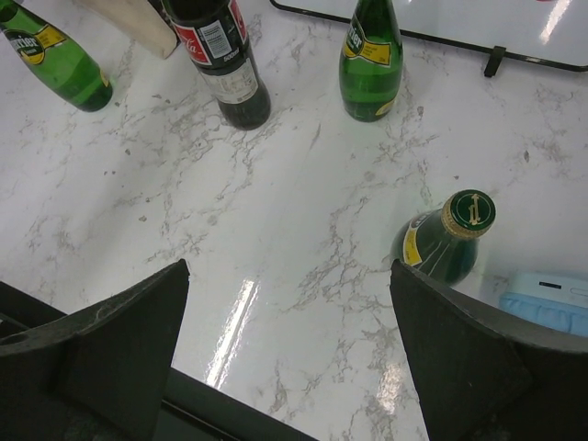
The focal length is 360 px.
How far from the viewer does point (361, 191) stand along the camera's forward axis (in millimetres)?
417

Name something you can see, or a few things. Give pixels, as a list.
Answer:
- gold-capped dark green bottle [450, 239]

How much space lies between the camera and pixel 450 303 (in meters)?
0.10

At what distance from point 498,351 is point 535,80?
1.567ft

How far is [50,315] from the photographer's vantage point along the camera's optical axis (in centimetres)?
43.6

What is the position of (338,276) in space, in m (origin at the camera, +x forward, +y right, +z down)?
(0.391, 0.050, 0.060)

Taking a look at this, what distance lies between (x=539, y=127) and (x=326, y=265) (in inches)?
11.50

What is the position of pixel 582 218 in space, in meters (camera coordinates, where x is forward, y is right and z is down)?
(0.370, 0.302, -0.003)

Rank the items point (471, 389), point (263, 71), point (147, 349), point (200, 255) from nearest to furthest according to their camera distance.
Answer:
point (471, 389), point (147, 349), point (200, 255), point (263, 71)

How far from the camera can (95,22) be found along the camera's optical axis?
0.58m

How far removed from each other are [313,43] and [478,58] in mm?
213

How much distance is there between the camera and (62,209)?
0.47m

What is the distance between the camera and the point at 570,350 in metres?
0.06

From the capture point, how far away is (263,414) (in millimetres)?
364

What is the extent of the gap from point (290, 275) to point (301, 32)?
34.2 centimetres

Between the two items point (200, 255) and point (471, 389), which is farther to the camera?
point (200, 255)

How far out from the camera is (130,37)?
0.55 meters
